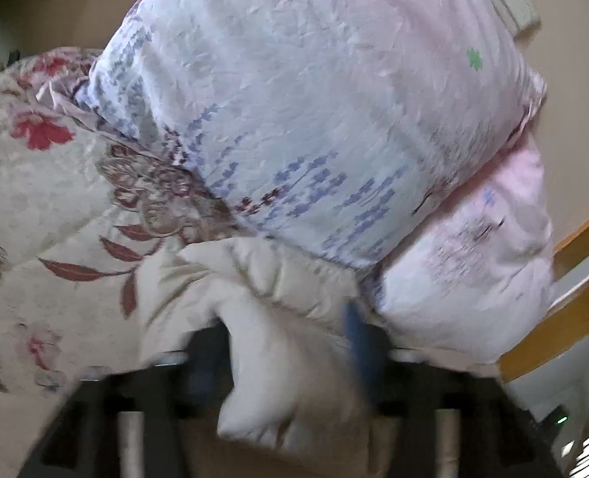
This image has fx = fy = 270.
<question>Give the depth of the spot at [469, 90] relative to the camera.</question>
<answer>about 18.5 centimeters</answer>
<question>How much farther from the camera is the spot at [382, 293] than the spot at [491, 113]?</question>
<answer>about 13.0 centimeters</answer>
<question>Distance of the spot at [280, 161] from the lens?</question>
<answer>about 21.7 centimeters</answer>
